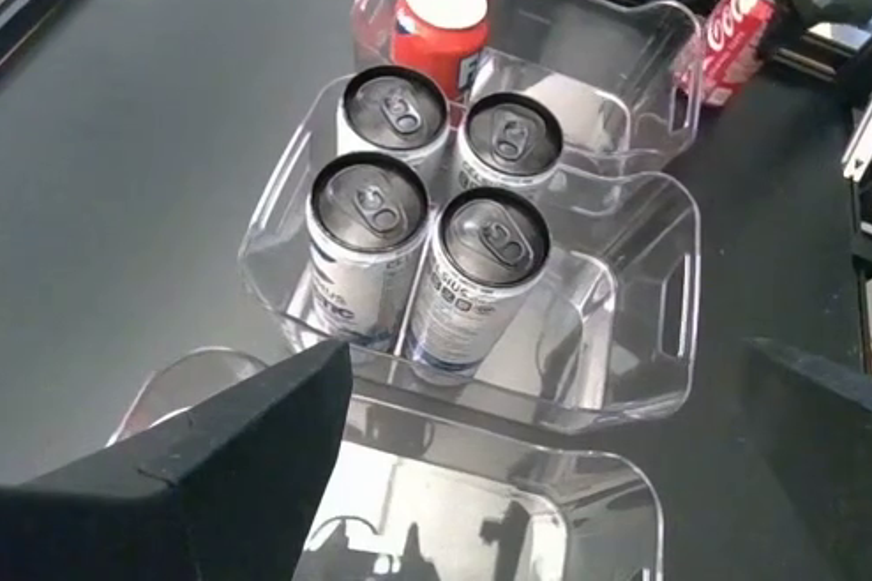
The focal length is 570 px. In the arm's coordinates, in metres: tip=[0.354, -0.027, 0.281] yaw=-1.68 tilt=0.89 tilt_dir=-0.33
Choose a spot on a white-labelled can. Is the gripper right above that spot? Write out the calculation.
White-labelled can: pixel (390, 105)
Spot straight below the gripper: (397, 520)
Offset right in the image ~ -0.033 m
Offset up in the image ~ 0.175 m
Image right, in the arm's axes = (cos(yaw), sin(yaw)) = (cos(-1.68), sin(-1.68)) = (-0.109, -0.994)
Image up, in the arm's axes = (-sin(yaw), cos(yaw)) = (0.994, -0.109)
Move = offset right * image right + offset up * image up = -0.033 * (-0.109, -0.994) + 0.175 * (0.994, -0.109) = (0.178, 0.014) m
Target = tip + move = (0.354, -0.027) + (0.178, 0.014) = (0.532, -0.013) m
Distance to move = sqrt(0.178**2 + 0.014**2) = 0.179 m
Lined up (within 0.02 m)? 0.179 >= 0.02, so no
